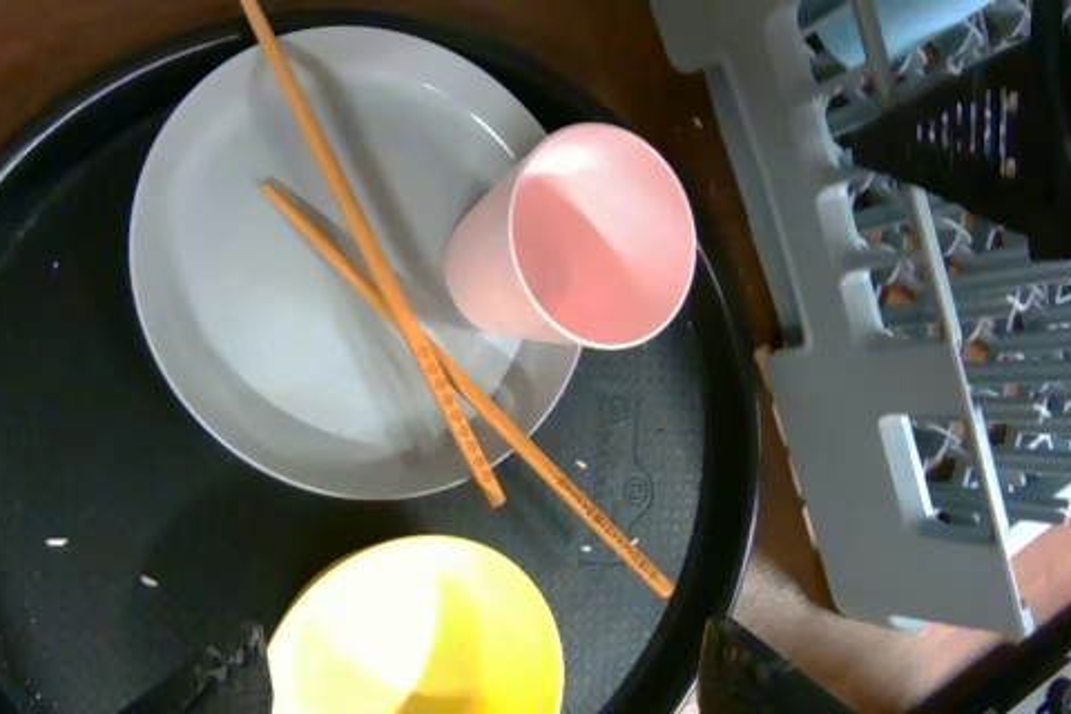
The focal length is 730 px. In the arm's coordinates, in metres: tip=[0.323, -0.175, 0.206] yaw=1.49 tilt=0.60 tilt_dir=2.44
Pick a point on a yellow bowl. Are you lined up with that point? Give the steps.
Yellow bowl: at (416, 648)
Spot straight below the gripper: (289, 496)
Error right in the picture ≈ 0.055 m
Error up in the picture ≈ -0.067 m
Picture right, in the arm's axes = (cos(yaw), sin(yaw)) = (cos(1.49), sin(1.49)) = (0.081, 0.997)
Picture up, in the arm's axes = (-sin(yaw), cos(yaw)) = (-0.997, 0.081)
Move = error right * picture right + error up * picture up = 0.055 * (0.081, 0.997) + (-0.067) * (-0.997, 0.081) = (0.071, 0.049) m
Goal = tip + move = (0.323, -0.175) + (0.071, 0.049) = (0.394, -0.126) m
Distance to move = sqrt(0.071^2 + 0.049^2) = 0.086 m
Lined up (within 0.02 m)? 0.086 >= 0.02, so no
